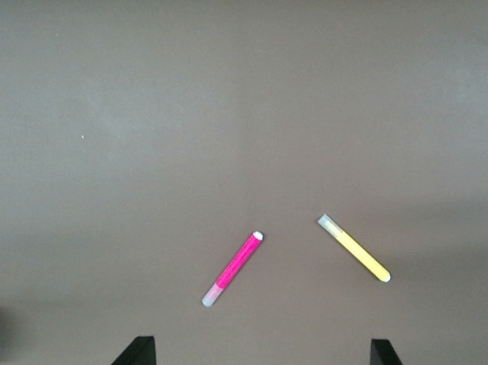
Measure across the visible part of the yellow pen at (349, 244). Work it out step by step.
Physical span: about 13.4 cm
Edge pixels: (320, 217), (388, 280)
Span in the image = sqrt((388 - 320)^2 + (280 - 217)^2) = 93 px
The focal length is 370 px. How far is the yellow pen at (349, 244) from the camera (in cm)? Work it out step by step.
Depth = focal length * physical span / span in the image = 370 * 13.4 / 93 = 53.3 cm
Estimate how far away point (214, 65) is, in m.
0.473
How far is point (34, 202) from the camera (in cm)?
50.8
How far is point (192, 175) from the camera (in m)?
0.500
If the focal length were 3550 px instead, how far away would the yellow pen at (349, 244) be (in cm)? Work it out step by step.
Depth = focal length * physical span / span in the image = 3550 * 13.4 / 93 = 511.5 cm
